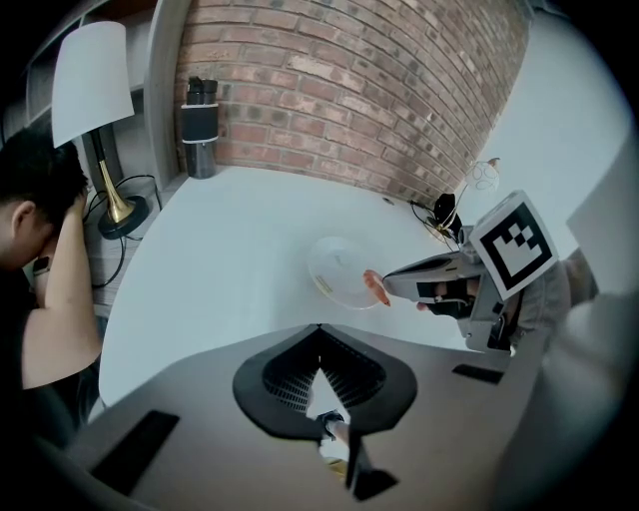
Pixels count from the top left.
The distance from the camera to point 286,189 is 40 centimeters.
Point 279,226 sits 29 centimeters from the camera.
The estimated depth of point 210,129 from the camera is 25 centimeters.
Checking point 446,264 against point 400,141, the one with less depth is point 446,264.
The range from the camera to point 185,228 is 21 centimeters.
